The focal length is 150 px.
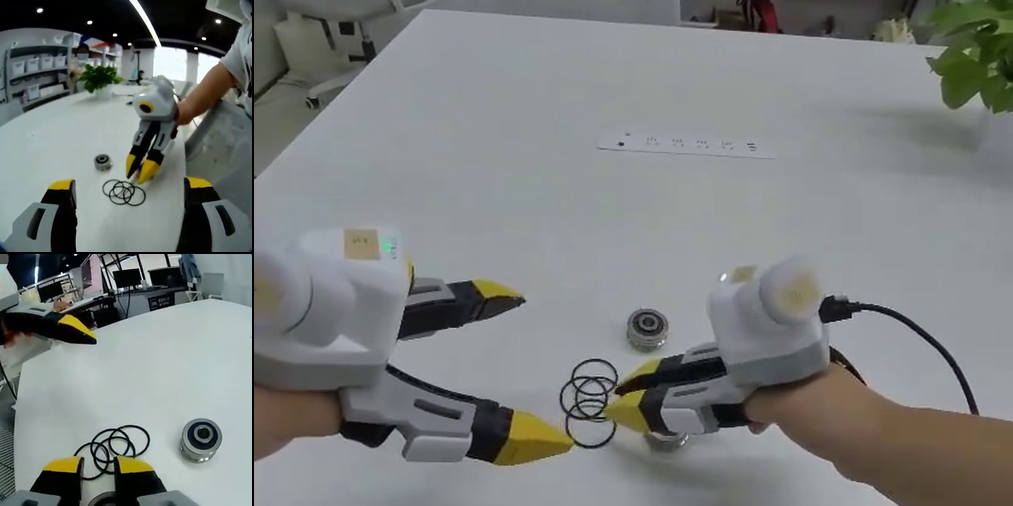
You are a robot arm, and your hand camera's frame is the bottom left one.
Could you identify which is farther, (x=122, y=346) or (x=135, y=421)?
(x=122, y=346)

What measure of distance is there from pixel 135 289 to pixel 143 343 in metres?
2.438

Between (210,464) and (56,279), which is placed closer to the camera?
(210,464)

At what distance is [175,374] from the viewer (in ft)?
0.778

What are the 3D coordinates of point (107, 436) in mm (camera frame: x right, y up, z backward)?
(-19, -64, -164)

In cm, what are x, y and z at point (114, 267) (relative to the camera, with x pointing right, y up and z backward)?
(-14.6, 354.2, -387.5)

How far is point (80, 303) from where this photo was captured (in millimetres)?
611

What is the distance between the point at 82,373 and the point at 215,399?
0.243 meters

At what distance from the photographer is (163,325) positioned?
455 mm

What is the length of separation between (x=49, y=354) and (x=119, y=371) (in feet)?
0.943

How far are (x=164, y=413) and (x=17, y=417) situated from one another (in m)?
0.240

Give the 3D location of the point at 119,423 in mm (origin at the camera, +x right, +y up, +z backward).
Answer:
(-7, -51, -178)

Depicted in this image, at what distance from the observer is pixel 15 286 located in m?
0.130

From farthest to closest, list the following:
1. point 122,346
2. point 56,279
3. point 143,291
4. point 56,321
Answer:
1. point 56,279
2. point 143,291
3. point 122,346
4. point 56,321

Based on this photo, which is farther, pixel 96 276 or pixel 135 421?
pixel 96 276

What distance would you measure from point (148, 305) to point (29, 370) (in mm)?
2023

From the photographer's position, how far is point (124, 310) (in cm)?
242.8

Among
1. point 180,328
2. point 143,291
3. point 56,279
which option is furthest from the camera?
point 56,279

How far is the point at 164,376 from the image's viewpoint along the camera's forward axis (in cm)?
23.8

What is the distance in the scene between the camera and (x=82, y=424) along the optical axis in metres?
0.184

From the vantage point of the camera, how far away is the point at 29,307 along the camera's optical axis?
0.506ft

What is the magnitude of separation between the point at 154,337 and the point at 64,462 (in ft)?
1.163

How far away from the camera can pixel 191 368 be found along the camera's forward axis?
0.800 ft
